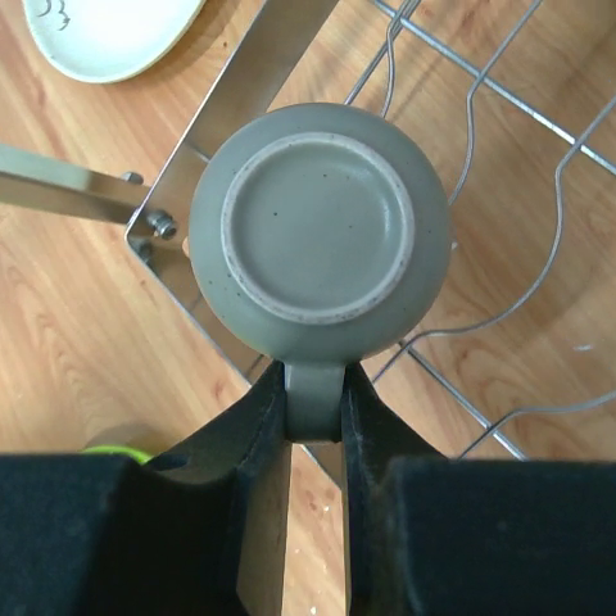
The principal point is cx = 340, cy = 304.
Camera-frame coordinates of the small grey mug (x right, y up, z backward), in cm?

(-0.5, 1.5, -10.2)

